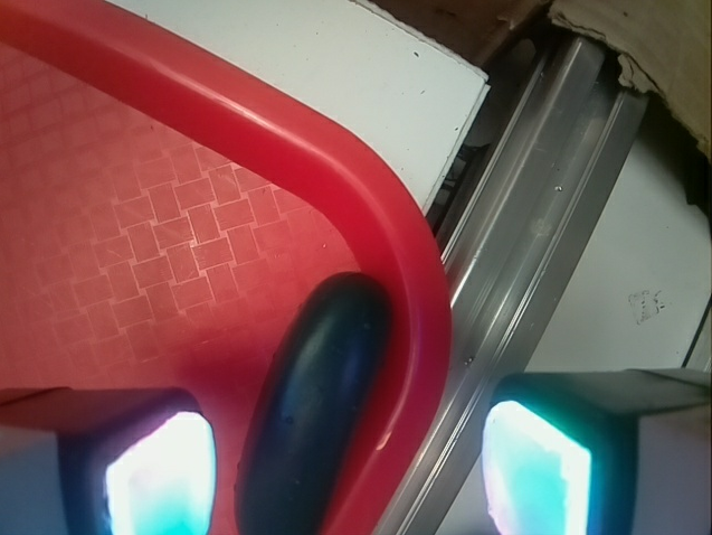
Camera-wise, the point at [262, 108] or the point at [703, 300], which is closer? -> The point at [262, 108].
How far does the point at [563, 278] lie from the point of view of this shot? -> 10.1 cm.
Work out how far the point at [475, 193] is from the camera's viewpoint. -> 10.7 cm.
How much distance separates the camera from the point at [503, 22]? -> 10.5 cm.
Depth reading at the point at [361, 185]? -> 8.6 cm.
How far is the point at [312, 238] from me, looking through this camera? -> 10.0 cm.
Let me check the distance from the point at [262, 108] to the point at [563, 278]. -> 8.9 cm.
